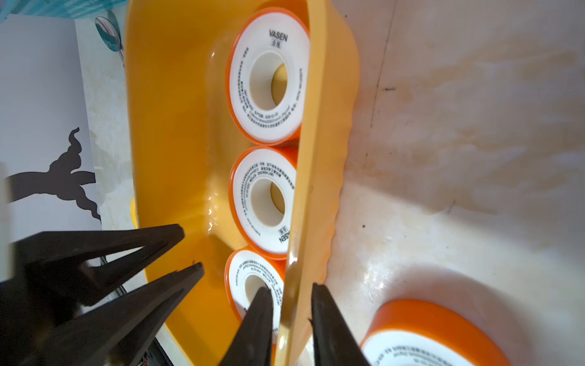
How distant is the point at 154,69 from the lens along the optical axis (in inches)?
6.52

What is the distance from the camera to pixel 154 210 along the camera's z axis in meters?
0.198

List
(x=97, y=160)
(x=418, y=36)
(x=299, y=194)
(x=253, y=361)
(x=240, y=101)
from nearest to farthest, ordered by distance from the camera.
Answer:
(x=253, y=361) → (x=299, y=194) → (x=418, y=36) → (x=240, y=101) → (x=97, y=160)

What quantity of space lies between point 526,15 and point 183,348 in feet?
0.883

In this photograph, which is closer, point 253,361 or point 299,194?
point 253,361

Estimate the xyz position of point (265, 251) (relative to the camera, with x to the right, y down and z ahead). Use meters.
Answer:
(-0.019, 0.045, 0.156)

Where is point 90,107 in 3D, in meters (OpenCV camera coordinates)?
(-0.431, -0.150, 0.457)

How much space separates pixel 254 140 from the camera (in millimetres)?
145

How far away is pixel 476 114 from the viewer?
9.4cm

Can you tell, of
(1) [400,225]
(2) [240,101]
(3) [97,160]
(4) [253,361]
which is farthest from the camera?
(3) [97,160]

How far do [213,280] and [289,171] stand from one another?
157 millimetres

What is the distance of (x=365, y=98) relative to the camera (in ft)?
0.396

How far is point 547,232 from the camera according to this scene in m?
0.089

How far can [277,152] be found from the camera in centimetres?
13.4

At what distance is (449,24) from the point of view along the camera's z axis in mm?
94

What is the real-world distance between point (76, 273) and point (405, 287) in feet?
0.674

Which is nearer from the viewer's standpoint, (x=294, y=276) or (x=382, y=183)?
(x=294, y=276)

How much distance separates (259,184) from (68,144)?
638 millimetres

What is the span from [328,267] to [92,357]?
0.136 meters

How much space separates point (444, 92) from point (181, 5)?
16.9cm

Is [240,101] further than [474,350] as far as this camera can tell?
Yes

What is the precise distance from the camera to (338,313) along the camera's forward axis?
78 millimetres

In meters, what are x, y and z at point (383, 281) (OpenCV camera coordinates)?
(0.055, 0.055, 0.134)
